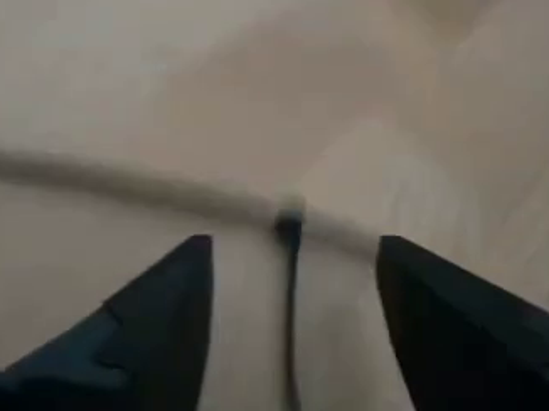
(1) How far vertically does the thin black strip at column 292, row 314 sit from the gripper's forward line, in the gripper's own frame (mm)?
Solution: Down: 14mm.
